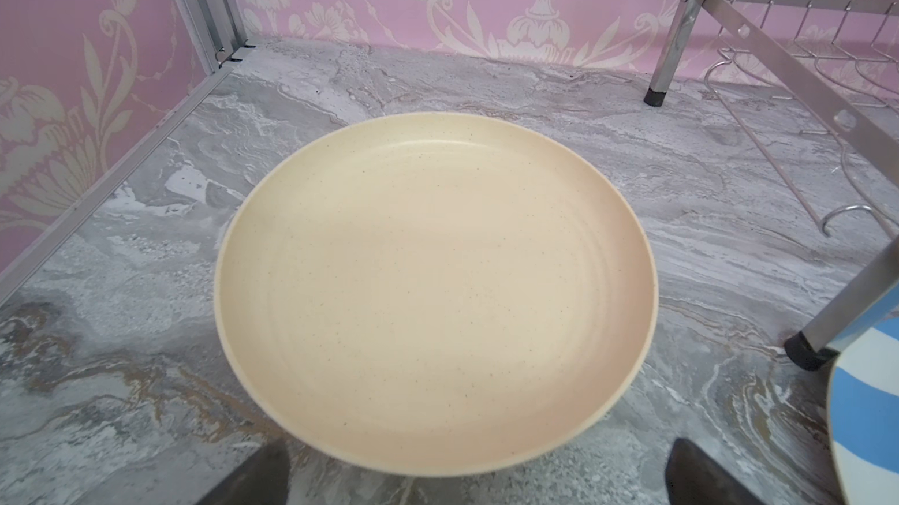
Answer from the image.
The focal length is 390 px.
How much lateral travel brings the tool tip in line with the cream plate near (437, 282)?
0.7 inches left.
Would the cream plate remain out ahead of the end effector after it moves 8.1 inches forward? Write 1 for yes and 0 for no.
0
